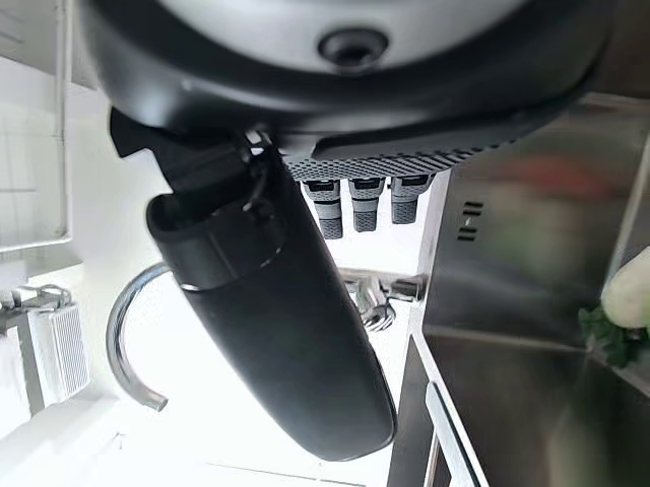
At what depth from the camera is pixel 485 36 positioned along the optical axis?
0.145 ft

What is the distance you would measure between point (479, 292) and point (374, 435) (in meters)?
0.304

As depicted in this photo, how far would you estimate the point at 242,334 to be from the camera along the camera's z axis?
0.065m

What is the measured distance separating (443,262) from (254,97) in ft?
1.082

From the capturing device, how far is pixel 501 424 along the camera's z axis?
10.23 inches

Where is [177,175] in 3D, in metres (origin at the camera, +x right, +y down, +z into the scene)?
(-0.026, -0.014, 0.055)

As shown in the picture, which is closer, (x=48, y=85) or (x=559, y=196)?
(x=559, y=196)

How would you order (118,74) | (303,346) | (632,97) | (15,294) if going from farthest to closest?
(15,294) → (632,97) → (303,346) → (118,74)

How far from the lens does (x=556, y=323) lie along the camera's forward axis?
1.087 ft

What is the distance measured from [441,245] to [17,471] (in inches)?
79.96

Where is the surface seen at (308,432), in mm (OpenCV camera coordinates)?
(-4, 46, 79)

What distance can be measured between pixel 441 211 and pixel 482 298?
10.9cm

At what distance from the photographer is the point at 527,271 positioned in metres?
0.327

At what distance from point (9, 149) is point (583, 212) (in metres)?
2.065

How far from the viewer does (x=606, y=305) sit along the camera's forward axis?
0.307m

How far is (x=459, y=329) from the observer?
0.354m

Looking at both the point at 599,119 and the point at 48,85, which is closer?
the point at 599,119

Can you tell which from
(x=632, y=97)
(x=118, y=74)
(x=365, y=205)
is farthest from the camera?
(x=632, y=97)

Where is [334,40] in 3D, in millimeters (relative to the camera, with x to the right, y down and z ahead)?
(1, -31, 44)

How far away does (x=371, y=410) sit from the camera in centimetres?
7.9

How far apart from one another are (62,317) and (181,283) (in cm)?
157.2

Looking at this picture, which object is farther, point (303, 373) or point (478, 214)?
point (478, 214)

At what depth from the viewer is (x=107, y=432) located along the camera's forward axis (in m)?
1.628
